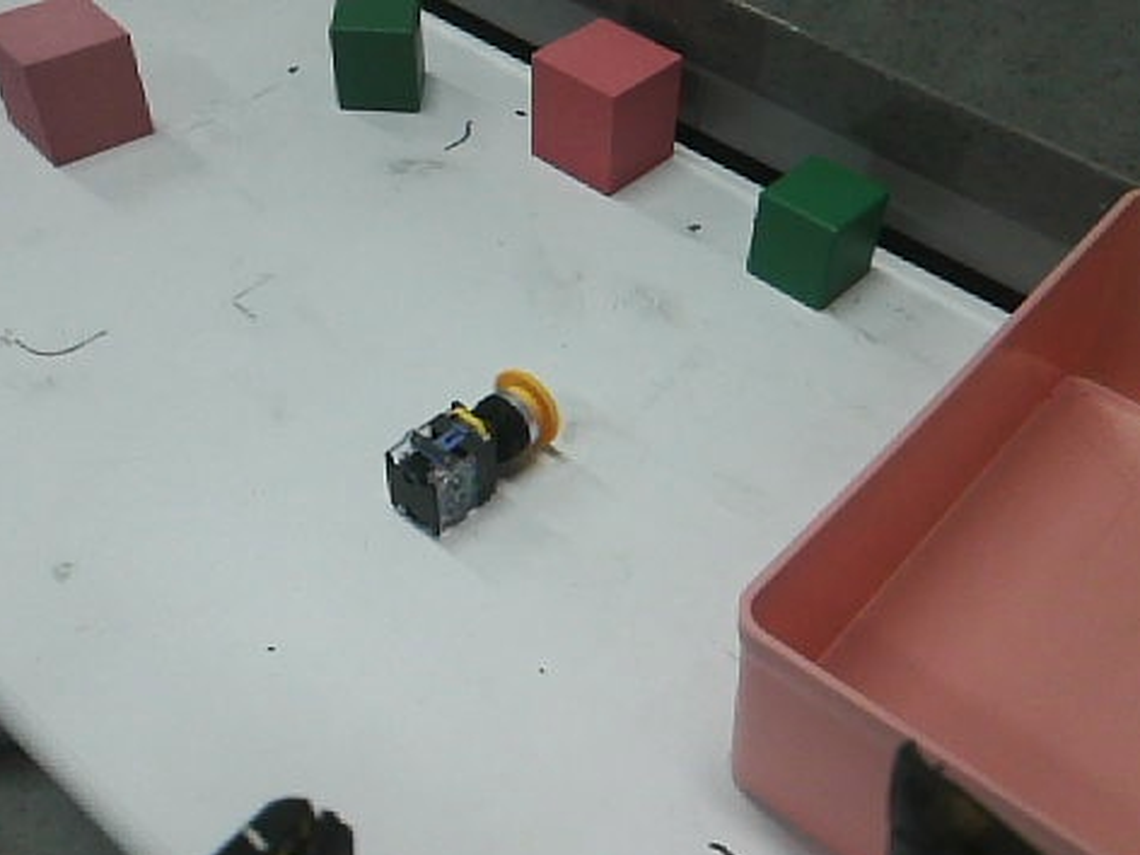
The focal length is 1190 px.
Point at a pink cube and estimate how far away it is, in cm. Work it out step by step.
Pixel: (605, 83)
Edge pixels: (535, 103), (678, 108)
Apparent size = √((678 − 535)² + (108 − 103)²) = 143 px
True size ≈ 7.9 cm
Distance = focal length × true size / apparent size = 1190 × 7.9 / 143 = 65.7 cm
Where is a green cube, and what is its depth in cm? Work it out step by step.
Pixel: (819, 216)
Edge pixels: (787, 292), (843, 167)
Apparent size = √((843 − 787)² + (292 − 167)²) = 137 px
True size ≈ 6.8 cm
Distance = focal length × true size / apparent size = 1190 × 6.8 / 137 = 59.1 cm
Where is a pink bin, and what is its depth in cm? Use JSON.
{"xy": [1092, 585], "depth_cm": 50.5}
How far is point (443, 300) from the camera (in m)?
0.610
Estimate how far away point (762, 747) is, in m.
0.406
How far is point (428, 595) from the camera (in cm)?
49.1
